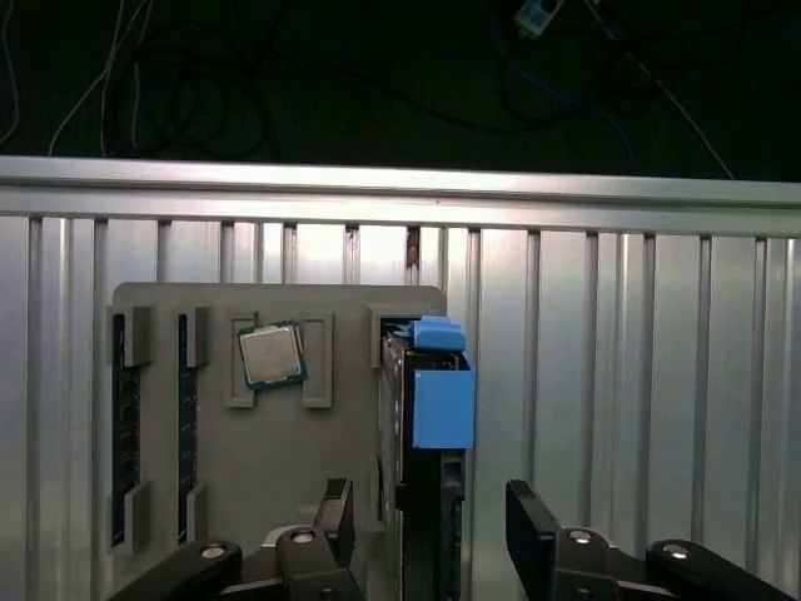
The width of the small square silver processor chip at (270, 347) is 0.04 metres.
